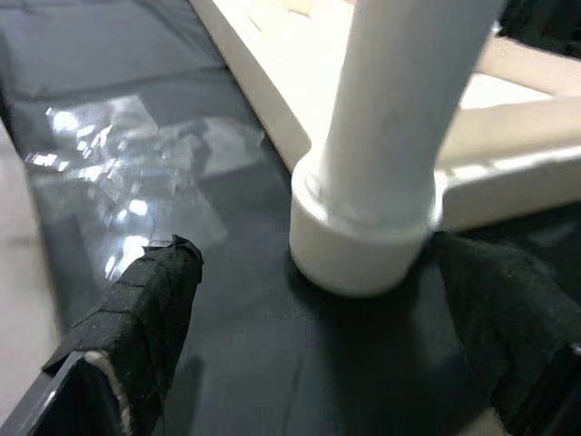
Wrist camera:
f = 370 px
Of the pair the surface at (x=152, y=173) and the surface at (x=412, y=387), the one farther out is the surface at (x=152, y=173).
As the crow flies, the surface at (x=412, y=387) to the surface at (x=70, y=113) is 23.7 cm.
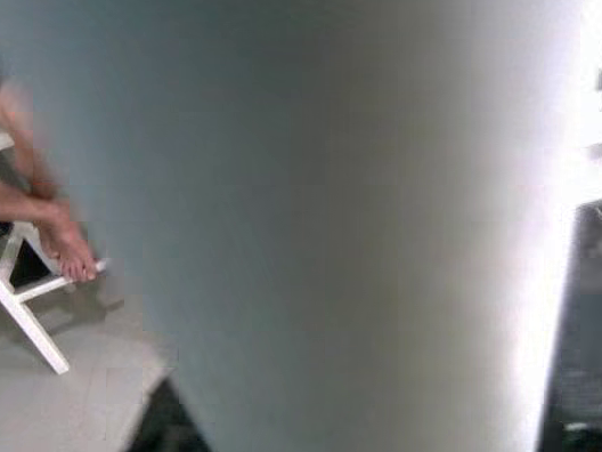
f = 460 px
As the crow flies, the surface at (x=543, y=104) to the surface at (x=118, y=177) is 4.0 cm.
